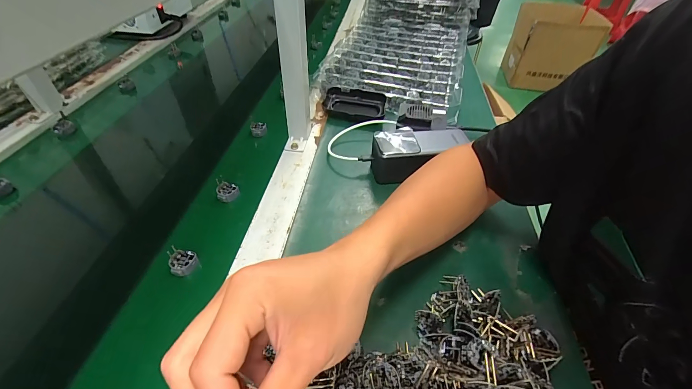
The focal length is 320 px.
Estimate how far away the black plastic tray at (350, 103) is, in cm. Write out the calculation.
Opposite edges: (324, 98), (385, 109)
True span ≈ 11.1 cm
Apparent span = √((385 − 324)² + (109 − 98)²) = 62 px
Distance = focal length × true span / apparent span = 320 × 11.1 / 62 = 57.3 cm
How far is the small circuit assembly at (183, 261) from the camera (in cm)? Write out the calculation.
Opposite edges: (182, 249), (182, 277)
True span ≈ 3.1 cm
Apparent span = 277 − 249 = 28 px
Distance = focal length × true span / apparent span = 320 × 3.1 / 28 = 35.4 cm
